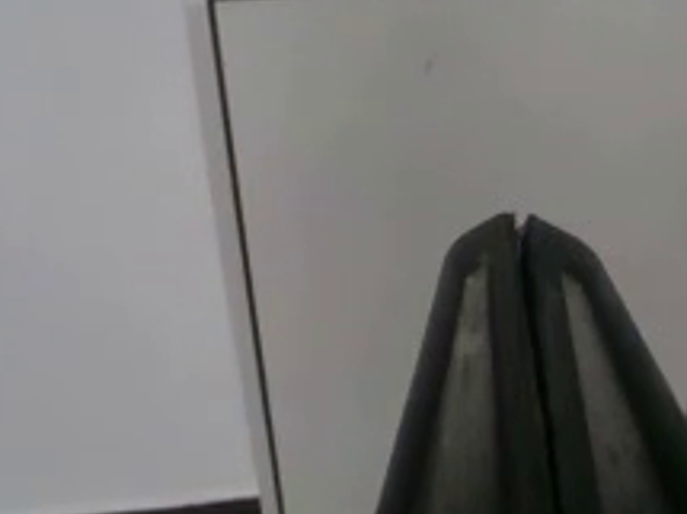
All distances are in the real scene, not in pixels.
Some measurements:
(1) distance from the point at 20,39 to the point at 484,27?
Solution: 14.7 inches
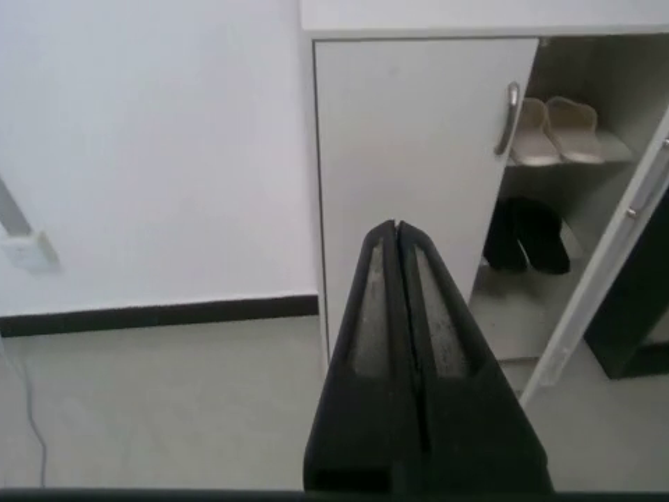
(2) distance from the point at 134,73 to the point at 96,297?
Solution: 20.2 inches
